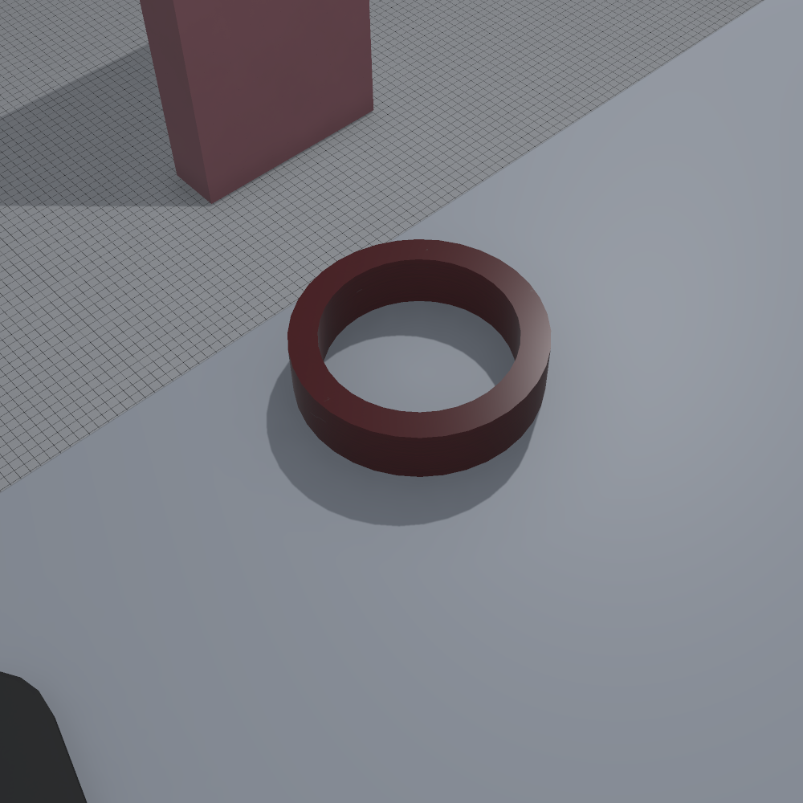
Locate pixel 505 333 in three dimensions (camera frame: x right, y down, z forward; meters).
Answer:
(0.041, -0.027, 0.466)

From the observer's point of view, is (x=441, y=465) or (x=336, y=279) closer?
(x=441, y=465)

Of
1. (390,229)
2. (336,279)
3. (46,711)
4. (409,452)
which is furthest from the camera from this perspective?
(390,229)

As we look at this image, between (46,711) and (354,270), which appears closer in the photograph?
(46,711)

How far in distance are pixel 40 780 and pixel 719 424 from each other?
0.27m

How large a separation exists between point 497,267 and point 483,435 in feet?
0.25

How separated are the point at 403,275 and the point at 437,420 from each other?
0.264 ft

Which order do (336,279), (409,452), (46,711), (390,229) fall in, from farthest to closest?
(390,229), (336,279), (409,452), (46,711)

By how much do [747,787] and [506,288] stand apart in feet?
0.65

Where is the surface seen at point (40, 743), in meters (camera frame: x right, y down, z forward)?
(-0.110, 0.104, 0.359)

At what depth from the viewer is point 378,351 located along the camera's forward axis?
0.47 metres

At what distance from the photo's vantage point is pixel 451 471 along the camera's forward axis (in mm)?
430

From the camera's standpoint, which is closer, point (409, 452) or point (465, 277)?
point (409, 452)

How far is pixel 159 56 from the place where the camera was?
1307 millimetres

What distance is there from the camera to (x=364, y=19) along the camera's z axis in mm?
1419

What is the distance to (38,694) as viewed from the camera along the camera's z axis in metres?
0.37

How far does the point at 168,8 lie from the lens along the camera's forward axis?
48.23 inches

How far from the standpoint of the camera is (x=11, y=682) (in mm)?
371

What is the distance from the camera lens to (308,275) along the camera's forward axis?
53.37 inches

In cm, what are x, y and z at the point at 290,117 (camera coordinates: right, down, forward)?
(-13.5, -34.5, 143.1)

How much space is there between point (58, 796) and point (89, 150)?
1.26 meters

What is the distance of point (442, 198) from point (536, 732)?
1.12 m

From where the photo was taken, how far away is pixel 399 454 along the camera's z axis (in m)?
0.42
